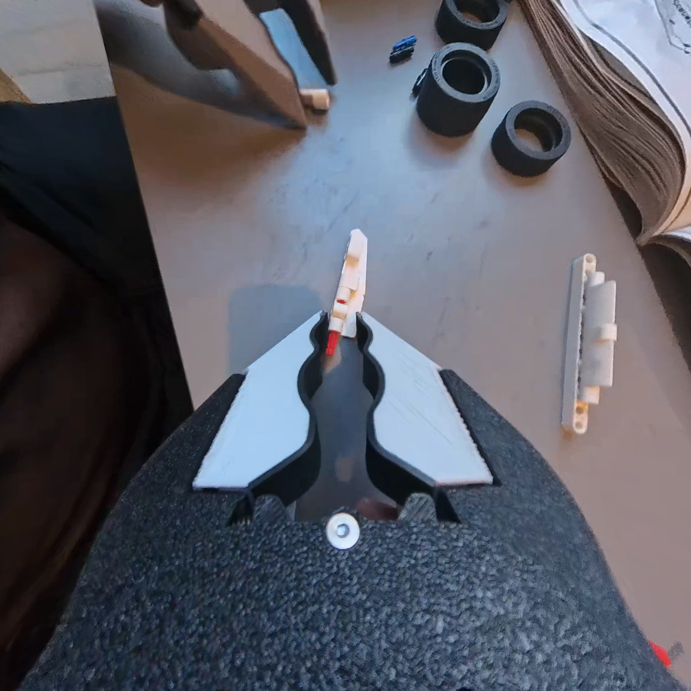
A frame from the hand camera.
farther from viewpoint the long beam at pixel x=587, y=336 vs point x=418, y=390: long beam at pixel x=587, y=336
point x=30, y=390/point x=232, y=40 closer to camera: point x=232, y=40
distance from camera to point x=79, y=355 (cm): 19
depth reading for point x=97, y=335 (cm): 21
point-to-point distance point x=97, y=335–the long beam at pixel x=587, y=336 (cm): 31
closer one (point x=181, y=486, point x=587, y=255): point x=181, y=486
